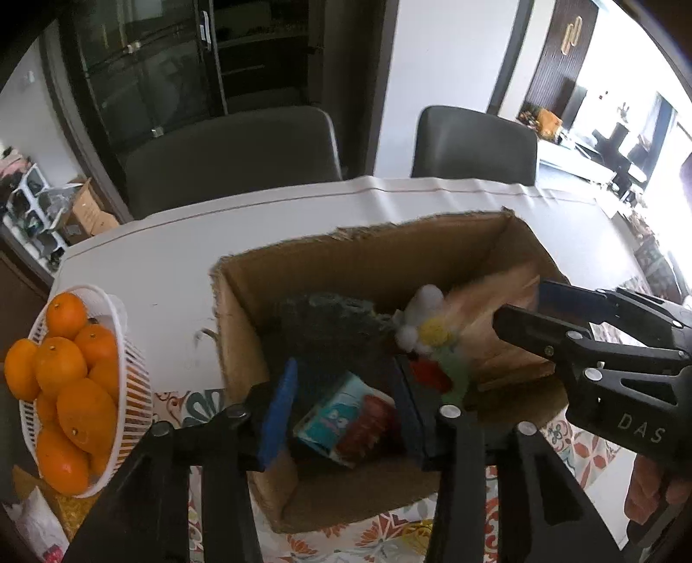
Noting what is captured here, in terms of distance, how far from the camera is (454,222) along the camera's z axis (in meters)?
0.17

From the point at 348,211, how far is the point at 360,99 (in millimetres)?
1148

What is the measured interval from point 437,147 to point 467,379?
433mm

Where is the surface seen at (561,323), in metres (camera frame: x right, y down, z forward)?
(0.096, 0.013, 0.087)

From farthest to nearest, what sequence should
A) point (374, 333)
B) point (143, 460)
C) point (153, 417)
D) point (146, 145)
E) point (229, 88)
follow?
1. point (229, 88)
2. point (146, 145)
3. point (153, 417)
4. point (374, 333)
5. point (143, 460)

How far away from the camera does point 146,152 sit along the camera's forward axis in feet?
0.97

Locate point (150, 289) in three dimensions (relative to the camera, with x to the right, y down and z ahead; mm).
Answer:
(-265, -7, 296)

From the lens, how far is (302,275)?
169mm

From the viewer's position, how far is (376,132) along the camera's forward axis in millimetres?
1126

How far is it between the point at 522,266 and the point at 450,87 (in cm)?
126.6

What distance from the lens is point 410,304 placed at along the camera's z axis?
233 millimetres

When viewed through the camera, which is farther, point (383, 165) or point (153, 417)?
point (383, 165)

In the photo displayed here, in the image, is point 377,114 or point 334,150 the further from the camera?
point 377,114

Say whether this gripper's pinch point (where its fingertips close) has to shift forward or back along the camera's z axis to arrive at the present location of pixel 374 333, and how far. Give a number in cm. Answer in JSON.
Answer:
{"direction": "forward", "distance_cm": 5.8}

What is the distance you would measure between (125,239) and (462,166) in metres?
0.66

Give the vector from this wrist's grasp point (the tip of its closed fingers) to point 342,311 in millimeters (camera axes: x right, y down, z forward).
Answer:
(0, -23, 50)

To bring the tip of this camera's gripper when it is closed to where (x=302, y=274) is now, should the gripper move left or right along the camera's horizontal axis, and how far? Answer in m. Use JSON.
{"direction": "left", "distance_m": 0.025}

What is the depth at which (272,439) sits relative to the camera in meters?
0.07

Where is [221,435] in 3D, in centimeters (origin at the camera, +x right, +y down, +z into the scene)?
(-3.6, 4.2, 6.5)

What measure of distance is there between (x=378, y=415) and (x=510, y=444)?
0.460 ft

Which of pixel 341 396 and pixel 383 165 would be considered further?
pixel 383 165

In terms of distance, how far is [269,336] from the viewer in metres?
0.21

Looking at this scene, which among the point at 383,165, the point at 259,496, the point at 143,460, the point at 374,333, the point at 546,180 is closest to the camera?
the point at 143,460

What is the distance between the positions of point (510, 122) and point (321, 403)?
0.68m

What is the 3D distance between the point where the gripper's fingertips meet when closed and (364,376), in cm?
9.0

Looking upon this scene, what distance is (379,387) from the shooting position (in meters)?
0.22

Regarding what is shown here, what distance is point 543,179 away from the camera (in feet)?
5.93
